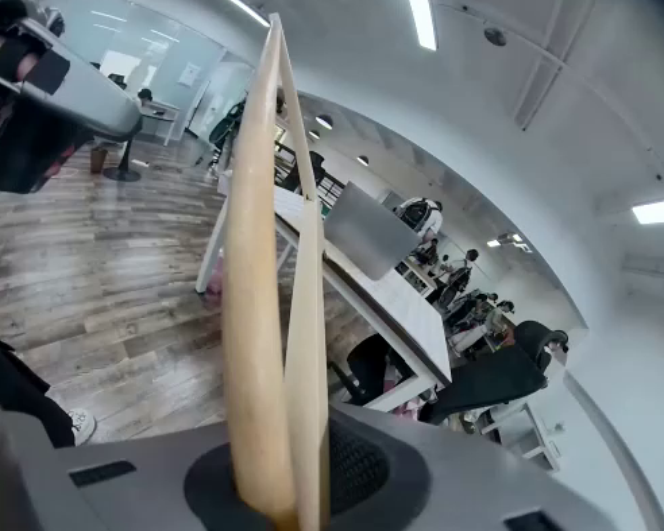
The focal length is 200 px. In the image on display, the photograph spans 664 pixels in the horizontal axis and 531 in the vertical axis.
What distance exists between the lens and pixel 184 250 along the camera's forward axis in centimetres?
152.4

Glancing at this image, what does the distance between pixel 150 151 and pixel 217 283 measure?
3620 millimetres

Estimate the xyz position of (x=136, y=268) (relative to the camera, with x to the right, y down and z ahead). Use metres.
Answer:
(-1.347, -0.033, 1.071)

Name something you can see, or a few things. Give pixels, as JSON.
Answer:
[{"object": "container", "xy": [99, 159]}, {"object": "hanger", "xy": [263, 290]}]

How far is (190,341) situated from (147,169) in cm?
291.5

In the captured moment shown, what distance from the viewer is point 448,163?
297.3 cm

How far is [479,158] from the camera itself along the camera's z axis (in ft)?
8.99

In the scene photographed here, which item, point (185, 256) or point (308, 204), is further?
point (185, 256)

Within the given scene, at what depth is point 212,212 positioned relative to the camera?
2332 mm

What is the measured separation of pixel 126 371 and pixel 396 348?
123.7cm

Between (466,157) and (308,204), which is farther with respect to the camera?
(466,157)

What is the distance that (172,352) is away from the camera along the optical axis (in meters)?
0.84

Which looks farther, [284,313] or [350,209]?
[284,313]

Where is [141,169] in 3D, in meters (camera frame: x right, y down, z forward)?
(-2.605, -1.495, 2.110)

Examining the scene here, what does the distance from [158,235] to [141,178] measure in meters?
1.35

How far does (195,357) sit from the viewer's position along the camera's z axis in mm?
902

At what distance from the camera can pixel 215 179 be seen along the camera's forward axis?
324.6cm

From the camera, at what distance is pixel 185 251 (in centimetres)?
152.5
